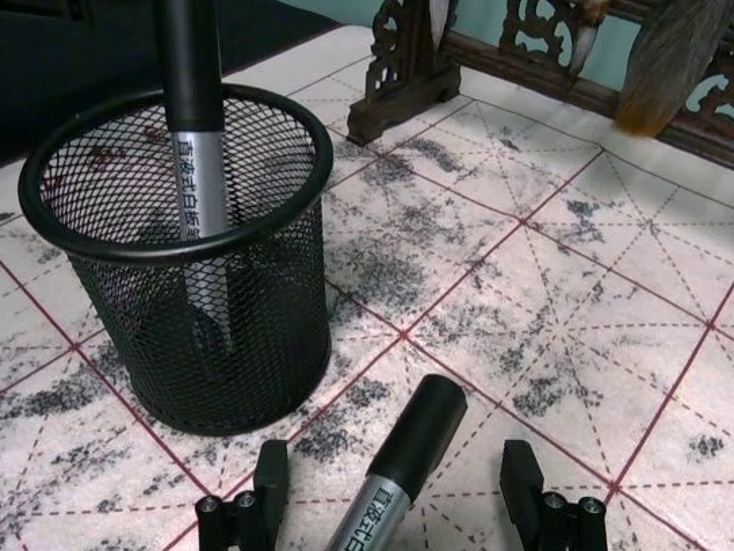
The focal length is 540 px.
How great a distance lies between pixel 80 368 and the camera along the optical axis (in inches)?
8.52

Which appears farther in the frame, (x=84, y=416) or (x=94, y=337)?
(x=94, y=337)

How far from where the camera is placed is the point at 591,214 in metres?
0.29

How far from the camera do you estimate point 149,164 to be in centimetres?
20.0

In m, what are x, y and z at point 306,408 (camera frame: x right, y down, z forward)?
(-0.024, 0.052, 0.208)

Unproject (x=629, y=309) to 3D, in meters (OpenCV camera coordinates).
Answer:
(0.121, 0.016, 0.244)

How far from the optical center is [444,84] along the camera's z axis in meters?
0.37

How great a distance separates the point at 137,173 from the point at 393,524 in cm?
15.3

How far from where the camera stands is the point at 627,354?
0.743 feet

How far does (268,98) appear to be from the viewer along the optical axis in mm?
186

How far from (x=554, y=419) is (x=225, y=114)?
169mm

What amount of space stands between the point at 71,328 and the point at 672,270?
0.930 ft

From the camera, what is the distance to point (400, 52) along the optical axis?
0.32 meters

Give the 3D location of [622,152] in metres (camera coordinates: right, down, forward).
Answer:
(0.161, -0.078, 0.335)

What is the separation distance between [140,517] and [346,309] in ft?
0.38

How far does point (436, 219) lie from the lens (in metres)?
0.29

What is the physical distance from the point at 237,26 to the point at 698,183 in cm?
38.2

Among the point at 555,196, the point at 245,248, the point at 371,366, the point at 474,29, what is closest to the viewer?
the point at 245,248

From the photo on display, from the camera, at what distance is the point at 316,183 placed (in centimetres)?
15.1

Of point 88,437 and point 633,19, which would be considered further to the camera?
point 633,19

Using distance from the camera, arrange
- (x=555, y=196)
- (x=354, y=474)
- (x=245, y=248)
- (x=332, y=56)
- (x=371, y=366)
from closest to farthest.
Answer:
(x=245, y=248) < (x=354, y=474) < (x=371, y=366) < (x=555, y=196) < (x=332, y=56)

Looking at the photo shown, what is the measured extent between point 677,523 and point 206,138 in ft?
0.68

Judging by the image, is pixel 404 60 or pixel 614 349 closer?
pixel 614 349
